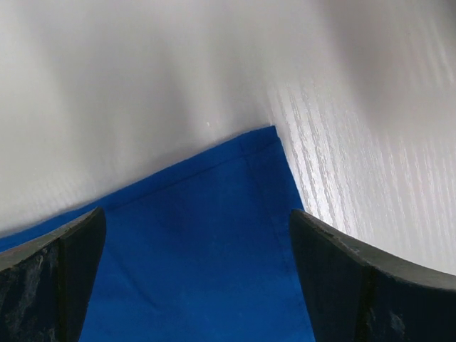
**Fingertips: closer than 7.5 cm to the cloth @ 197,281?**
Yes.

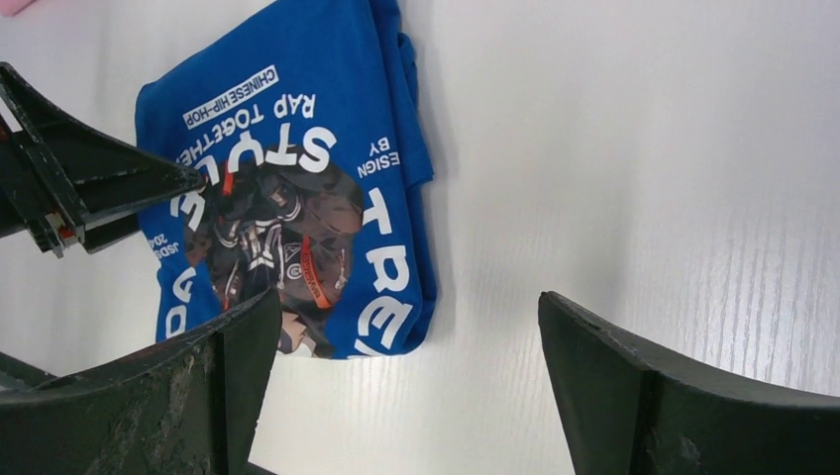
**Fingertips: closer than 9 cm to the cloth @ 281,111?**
No.

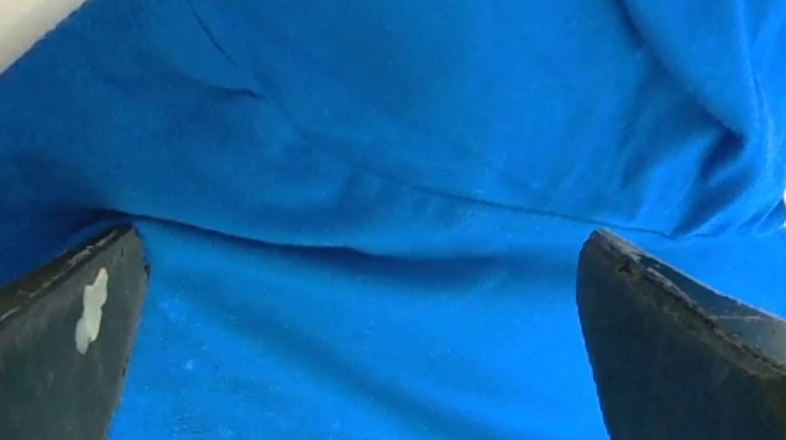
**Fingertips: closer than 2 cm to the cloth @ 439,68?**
No.

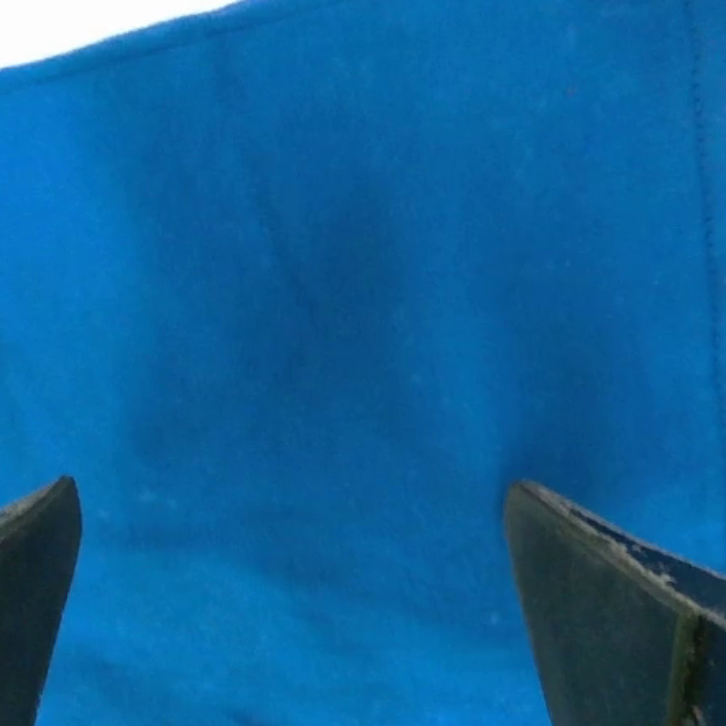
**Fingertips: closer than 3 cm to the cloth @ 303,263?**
No.

